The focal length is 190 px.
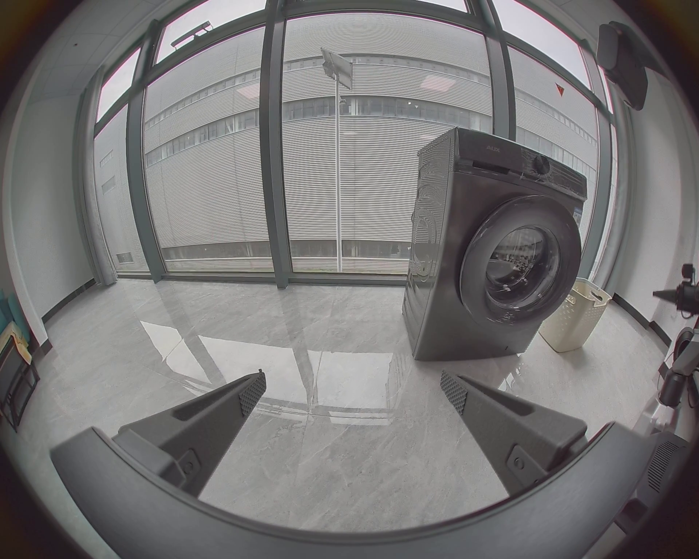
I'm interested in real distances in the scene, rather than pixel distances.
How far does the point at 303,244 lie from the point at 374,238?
50.6 cm

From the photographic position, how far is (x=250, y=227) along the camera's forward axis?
49.08 inches

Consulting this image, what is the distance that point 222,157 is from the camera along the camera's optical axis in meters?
1.008

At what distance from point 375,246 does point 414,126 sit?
2.734 feet

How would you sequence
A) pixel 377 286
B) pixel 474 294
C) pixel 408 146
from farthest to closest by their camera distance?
pixel 377 286 > pixel 408 146 > pixel 474 294

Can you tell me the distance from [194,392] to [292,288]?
0.892m

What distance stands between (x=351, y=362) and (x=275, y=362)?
12.82 inches

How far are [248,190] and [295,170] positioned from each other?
352 millimetres

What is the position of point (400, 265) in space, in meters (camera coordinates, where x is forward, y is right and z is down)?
(1.354, 0.374, -0.095)

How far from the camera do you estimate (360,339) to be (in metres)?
0.869

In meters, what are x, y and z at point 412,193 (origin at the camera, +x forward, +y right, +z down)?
(1.120, 0.404, -0.546)

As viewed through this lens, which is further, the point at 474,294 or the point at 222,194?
the point at 222,194

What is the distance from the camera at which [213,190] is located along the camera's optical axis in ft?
3.667

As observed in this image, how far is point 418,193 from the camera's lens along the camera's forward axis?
72.8 cm

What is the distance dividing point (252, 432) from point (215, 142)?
1648 millimetres

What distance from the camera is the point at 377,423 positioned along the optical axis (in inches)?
20.16

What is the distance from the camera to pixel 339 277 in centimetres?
135.7

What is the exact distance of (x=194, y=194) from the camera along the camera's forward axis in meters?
1.124

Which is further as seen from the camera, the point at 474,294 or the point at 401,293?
the point at 401,293

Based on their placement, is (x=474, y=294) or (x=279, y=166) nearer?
(x=474, y=294)

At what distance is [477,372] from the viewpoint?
2.152 ft

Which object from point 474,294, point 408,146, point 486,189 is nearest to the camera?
point 486,189

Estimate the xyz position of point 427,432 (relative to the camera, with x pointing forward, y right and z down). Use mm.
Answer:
(467, 247, 494)
